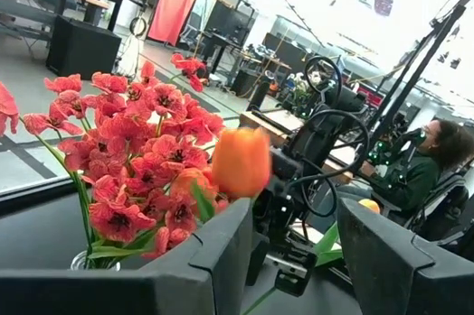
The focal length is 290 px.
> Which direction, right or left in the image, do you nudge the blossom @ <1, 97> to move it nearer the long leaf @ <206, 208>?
Right.
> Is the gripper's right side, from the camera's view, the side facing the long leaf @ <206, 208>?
No.
